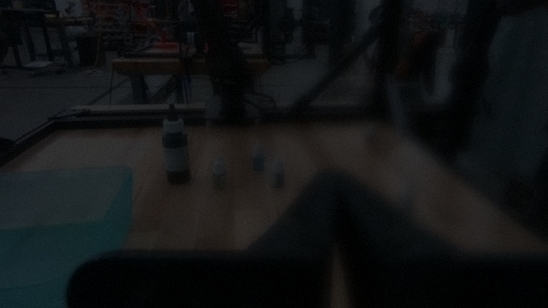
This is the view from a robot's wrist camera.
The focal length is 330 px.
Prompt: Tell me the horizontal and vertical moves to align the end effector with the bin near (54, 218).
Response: 33 cm to the left / 18 cm down.

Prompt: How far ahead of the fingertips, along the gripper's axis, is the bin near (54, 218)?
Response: 24 cm.

